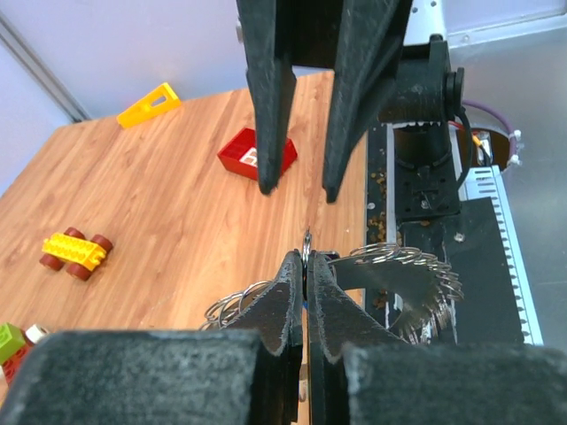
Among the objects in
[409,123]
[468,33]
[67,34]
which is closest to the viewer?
[409,123]

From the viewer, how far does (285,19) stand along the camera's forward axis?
141 mm

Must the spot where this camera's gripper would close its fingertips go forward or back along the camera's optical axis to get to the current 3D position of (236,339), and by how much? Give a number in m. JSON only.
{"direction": "back", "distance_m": 0.114}

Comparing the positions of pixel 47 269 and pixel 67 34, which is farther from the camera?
pixel 67 34

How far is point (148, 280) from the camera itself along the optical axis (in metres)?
0.493

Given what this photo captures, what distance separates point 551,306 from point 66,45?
36.72 inches

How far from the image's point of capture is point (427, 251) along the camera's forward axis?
386 millimetres

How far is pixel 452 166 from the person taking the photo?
43.7 cm

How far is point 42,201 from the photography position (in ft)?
2.306

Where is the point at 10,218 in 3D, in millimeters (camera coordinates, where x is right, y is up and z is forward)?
(-479, -10, 702)

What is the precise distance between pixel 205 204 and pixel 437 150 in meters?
0.318

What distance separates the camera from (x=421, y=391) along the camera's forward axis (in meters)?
0.030

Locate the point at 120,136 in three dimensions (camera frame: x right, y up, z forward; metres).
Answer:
(-0.317, 0.148, 0.769)

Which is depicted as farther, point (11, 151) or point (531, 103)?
point (11, 151)

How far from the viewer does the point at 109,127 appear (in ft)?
2.665

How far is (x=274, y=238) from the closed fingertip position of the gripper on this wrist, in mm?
320

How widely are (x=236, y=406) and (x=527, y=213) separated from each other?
1.405 feet

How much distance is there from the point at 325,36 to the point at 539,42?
1.806 ft

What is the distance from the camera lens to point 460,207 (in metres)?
0.402

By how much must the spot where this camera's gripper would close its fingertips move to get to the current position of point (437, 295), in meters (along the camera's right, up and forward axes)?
(0.065, -0.021, 0.030)

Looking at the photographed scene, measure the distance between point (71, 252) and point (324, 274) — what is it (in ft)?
1.689

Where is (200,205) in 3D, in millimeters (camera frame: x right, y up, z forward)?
(-117, 9, 554)

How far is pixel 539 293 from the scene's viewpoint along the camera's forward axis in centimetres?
32.2

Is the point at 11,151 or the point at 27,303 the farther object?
the point at 11,151

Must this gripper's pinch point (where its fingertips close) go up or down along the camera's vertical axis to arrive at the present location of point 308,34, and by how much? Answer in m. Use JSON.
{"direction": "up", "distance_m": 0.099}

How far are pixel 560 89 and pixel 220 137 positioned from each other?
1.641 ft

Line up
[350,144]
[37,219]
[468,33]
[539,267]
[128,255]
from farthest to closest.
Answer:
1. [37,219]
2. [468,33]
3. [128,255]
4. [539,267]
5. [350,144]
